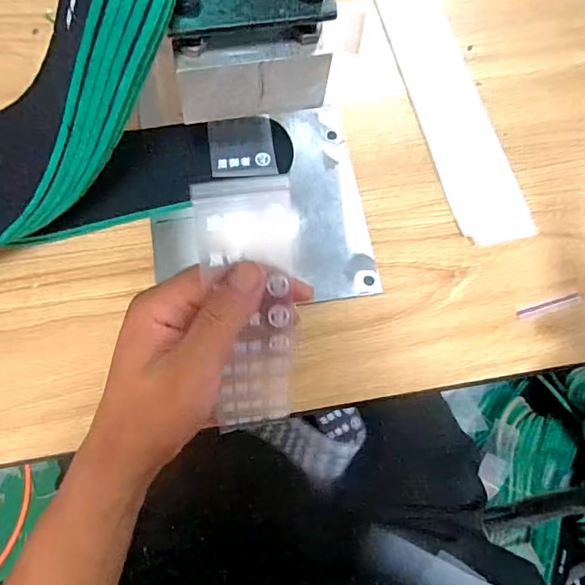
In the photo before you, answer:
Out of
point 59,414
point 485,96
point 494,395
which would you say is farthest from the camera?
point 494,395

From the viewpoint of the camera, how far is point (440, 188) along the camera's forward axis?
350mm

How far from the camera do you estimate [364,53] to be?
383 millimetres

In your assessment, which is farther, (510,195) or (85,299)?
(510,195)

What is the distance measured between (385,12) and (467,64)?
7.8cm

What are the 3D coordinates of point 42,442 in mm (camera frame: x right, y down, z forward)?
(-146, 88, 268)

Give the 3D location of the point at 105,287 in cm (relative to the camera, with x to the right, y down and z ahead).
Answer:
(-12.1, -0.3, 30.2)

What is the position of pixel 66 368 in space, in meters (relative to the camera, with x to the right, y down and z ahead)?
(-0.139, 0.047, 0.284)

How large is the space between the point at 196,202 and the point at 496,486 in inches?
34.44

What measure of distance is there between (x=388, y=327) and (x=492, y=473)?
2.342 feet

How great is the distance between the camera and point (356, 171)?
0.347m

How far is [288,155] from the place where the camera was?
341 mm

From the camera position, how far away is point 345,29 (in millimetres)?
387

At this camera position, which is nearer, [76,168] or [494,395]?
[76,168]

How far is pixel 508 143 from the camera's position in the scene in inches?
14.39

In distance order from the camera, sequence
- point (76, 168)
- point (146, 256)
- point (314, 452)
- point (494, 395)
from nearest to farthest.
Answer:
1. point (76, 168)
2. point (146, 256)
3. point (314, 452)
4. point (494, 395)

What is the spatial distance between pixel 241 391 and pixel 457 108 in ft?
0.862

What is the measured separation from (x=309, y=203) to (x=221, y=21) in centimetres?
13.3

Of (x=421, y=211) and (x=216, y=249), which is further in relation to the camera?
(x=421, y=211)

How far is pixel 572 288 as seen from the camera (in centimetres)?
33.1

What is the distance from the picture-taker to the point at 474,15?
1.334 ft

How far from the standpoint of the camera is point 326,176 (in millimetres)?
341

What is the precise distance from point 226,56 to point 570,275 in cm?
25.7
